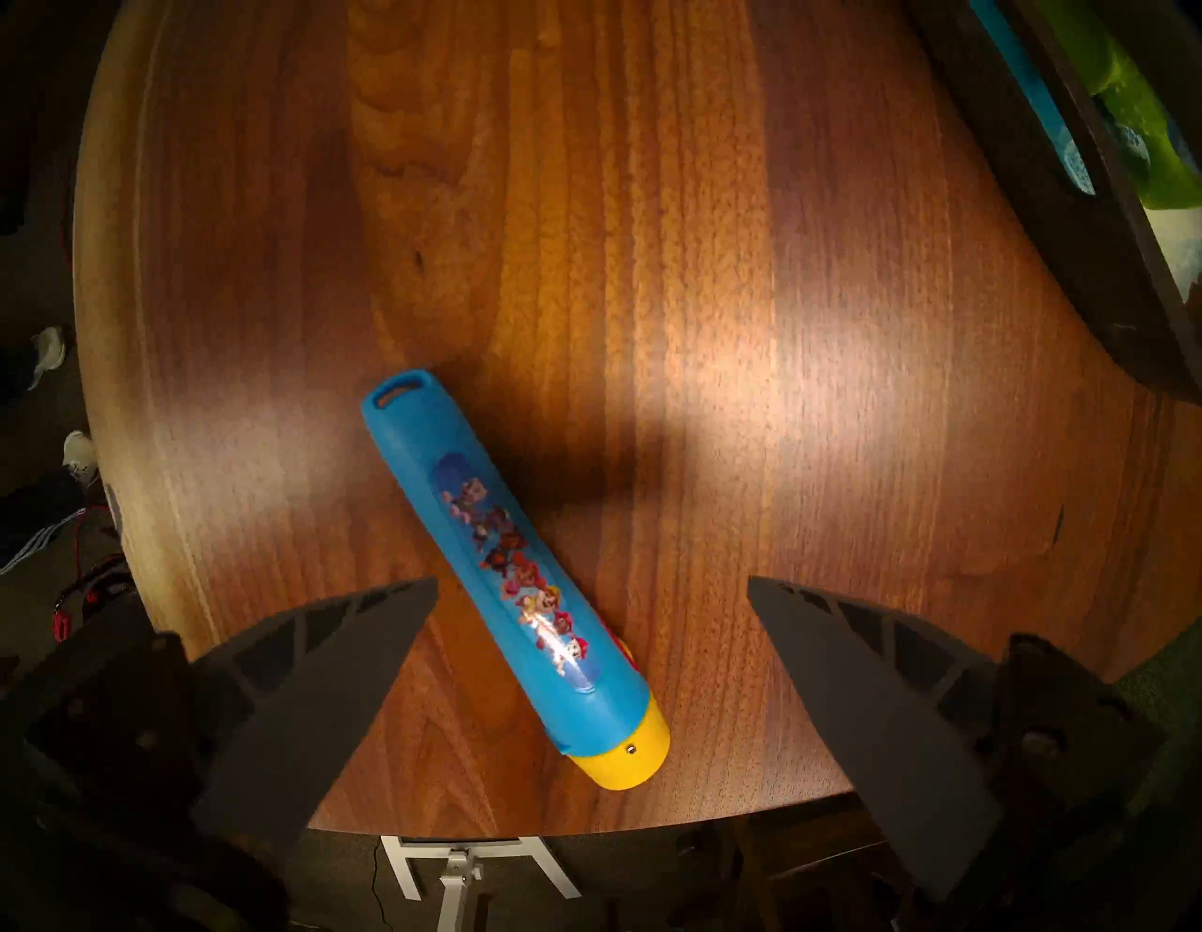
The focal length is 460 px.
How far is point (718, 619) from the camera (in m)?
0.170
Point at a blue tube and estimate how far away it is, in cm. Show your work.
Position in the image: (515, 578)
Edges: (475, 605), (554, 557)
Size in pixels = √((554 - 475)² + (605 - 557)²) = 92 px
Actual size ≈ 2.7 cm
Distance from the camera = focal length × actual size / size in pixels = 460 × 2.7 / 92 = 13.5 cm
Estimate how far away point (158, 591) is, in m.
0.162
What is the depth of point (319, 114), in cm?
12.1
